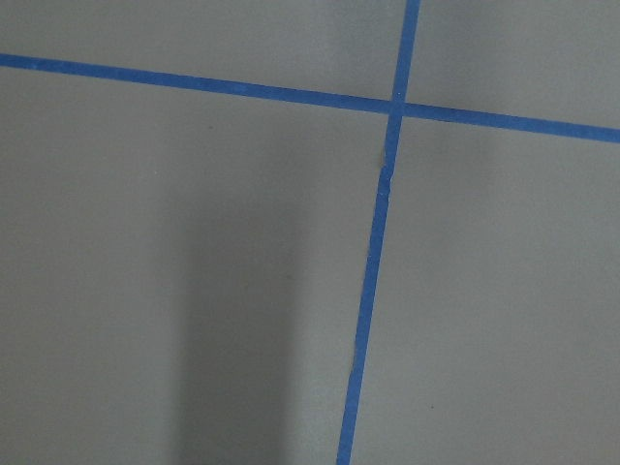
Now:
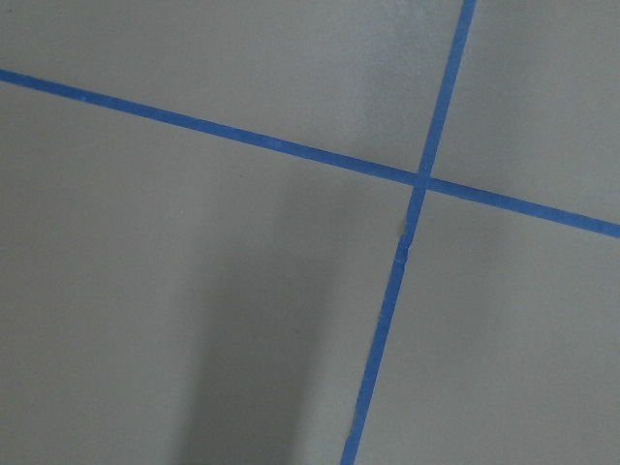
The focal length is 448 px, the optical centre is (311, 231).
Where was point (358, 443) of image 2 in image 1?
[362, 376]
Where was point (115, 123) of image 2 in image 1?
[72, 88]
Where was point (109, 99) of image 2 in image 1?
[61, 63]
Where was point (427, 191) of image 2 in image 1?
[403, 117]
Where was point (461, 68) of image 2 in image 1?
out of view
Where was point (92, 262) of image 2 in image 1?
[73, 234]
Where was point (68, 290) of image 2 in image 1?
[53, 265]
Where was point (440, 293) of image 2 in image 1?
[427, 220]
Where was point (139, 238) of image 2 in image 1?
[115, 205]
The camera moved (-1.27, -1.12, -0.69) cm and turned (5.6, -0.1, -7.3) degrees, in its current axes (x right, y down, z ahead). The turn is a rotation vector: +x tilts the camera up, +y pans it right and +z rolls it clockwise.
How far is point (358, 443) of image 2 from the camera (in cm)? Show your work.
Same point in image 1: (362, 376)
Lens distortion: small
With the camera's turn undone = (362, 376) rotated by (-5.6, 0.1, 7.3) degrees = (342, 432)
Shift in x = 342 - 358 = -16 px
Pixels from centre = 342 - 311 = 31 px
Depth = (focal length * move right - pixels from centre * move ahead) / shift = (448 * (-1.27) - 31 * (-0.69)) / (-16) = (-568.96 - (-21.39)) / (-16) = -547.57 / (-16) = 34.2 cm
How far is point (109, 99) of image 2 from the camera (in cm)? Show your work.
Same point in image 1: (61, 63)
Lens distortion: small
With the camera's turn undone = (61, 63) rotated by (-5.6, 0.1, 7.3) degrees = (90, 82)
Shift in x = 90 - 109 = -19 px
Pixels from centre = 90 - 311 = -221 px
Depth = (focal length * move right - pixels from centre * move ahead) / shift = (448 * (-1.27) - (-221) * (-0.69)) / (-19) = (-568.96 - 152.49) / (-19) = -721.45 / (-19) = 38.0 cm
